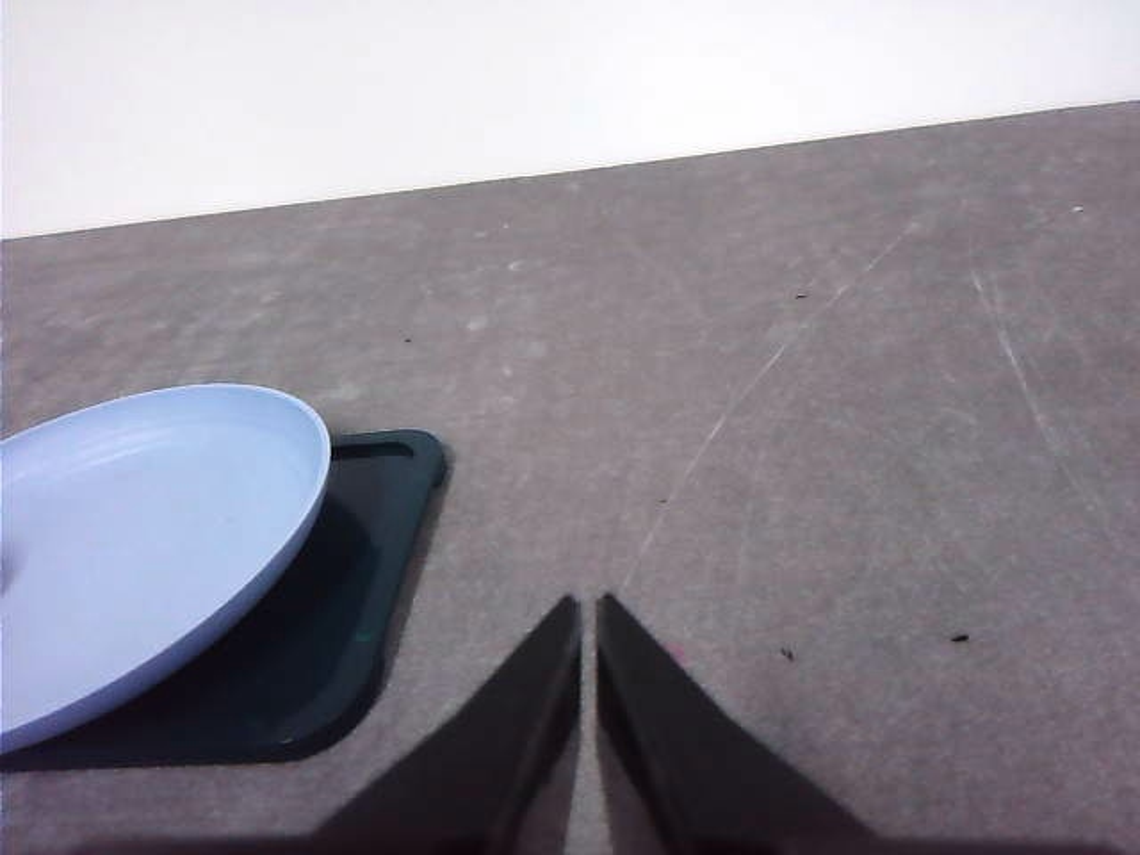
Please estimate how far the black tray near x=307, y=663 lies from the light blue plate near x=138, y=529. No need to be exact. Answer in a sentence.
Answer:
The distance of the black tray near x=307, y=663 from the light blue plate near x=138, y=529 is about 0.12 m.
